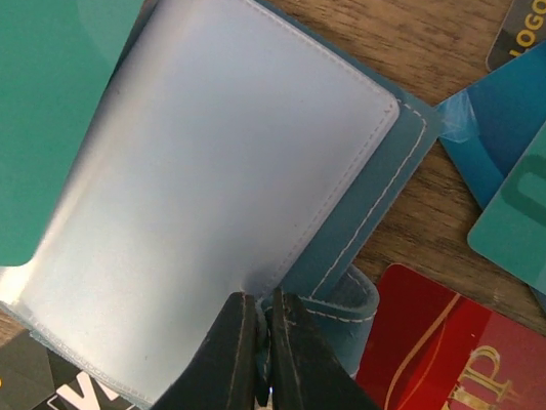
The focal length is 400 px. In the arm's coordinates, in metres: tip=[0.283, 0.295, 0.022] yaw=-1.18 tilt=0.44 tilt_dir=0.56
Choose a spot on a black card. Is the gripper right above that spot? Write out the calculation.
Black card: at (25, 382)
Where the gripper would land: (262, 317)
Error right in the image: about -0.066 m
Error up in the image: about -0.025 m
Image right, in the arm's axes = (cos(yaw), sin(yaw)) = (cos(-1.18), sin(-1.18)) = (0.381, -0.925)
Image up, in the arm's axes = (-sin(yaw), cos(yaw)) = (0.925, 0.381)
Move = error right * image right + error up * image up = -0.066 * (0.381, -0.925) + (-0.025) * (0.925, 0.381) = (-0.048, 0.052) m
New position = tip + move = (0.283, 0.295) + (-0.048, 0.052) = (0.235, 0.347) m
Distance to move = sqrt((-0.048)^2 + 0.052^2) = 0.071 m
Lined up (within 0.02 m)? 0.071 >= 0.02, so no
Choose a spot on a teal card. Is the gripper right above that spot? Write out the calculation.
Teal card: at (530, 230)
Where the gripper would land: (262, 317)
Error right in the image: about 0.064 m
Error up in the image: about 0.020 m
Image right, in the arm's axes = (cos(yaw), sin(yaw)) = (cos(-1.18), sin(-1.18)) = (0.381, -0.925)
Image up, in the arm's axes = (-sin(yaw), cos(yaw)) = (0.925, 0.381)
Move = error right * image right + error up * image up = 0.064 * (0.381, -0.925) + 0.020 * (0.925, 0.381) = (0.043, -0.052) m
New position = tip + move = (0.283, 0.295) + (0.043, -0.052) = (0.326, 0.243) m
Distance to move = sqrt(0.043^2 + (-0.052)^2) = 0.067 m
Lined up (within 0.02 m)? 0.067 >= 0.02, so no
